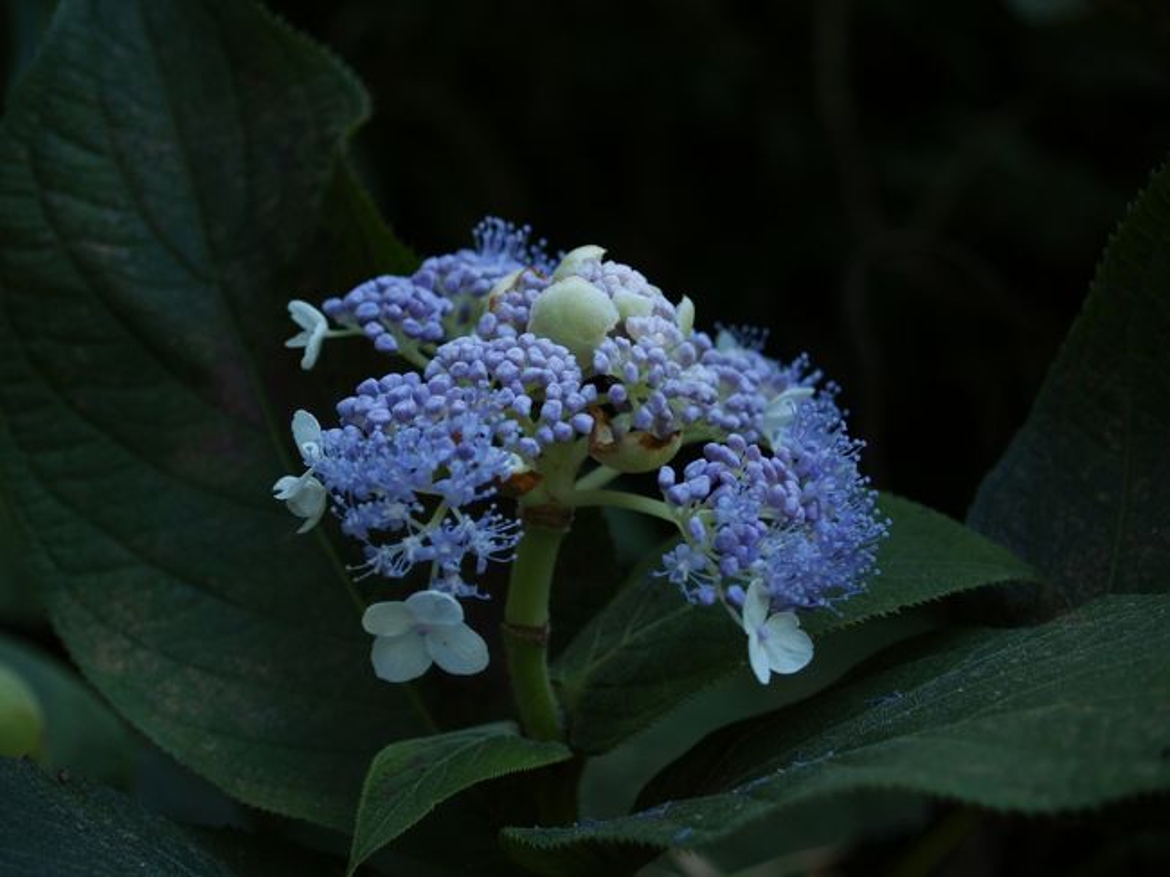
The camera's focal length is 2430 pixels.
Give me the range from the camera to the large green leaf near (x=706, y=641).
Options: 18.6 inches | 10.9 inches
18.6 inches
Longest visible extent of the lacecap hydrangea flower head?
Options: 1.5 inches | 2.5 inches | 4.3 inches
4.3 inches
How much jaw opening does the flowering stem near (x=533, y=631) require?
0.3 inches
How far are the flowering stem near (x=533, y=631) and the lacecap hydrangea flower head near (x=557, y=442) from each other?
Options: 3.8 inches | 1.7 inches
1.7 inches
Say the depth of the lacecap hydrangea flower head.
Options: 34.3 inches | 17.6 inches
17.6 inches
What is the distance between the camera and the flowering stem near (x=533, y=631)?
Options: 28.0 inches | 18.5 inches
18.5 inches
